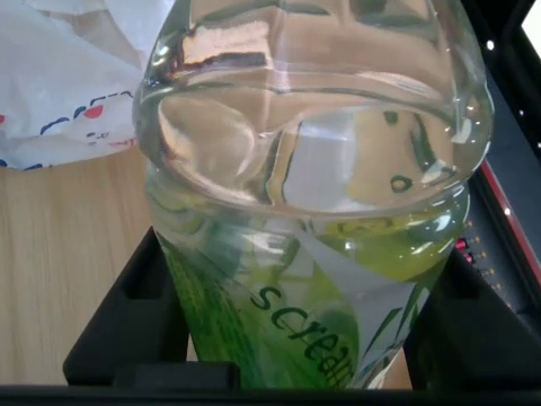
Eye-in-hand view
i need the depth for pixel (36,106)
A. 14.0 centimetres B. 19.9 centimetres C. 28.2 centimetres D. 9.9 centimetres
A
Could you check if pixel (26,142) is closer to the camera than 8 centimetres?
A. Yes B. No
B
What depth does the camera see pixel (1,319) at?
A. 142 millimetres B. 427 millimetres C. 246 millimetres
A
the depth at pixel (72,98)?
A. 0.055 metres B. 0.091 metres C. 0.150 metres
C
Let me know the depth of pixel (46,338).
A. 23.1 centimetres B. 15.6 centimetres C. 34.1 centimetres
B
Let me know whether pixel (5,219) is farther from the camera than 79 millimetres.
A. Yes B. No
A
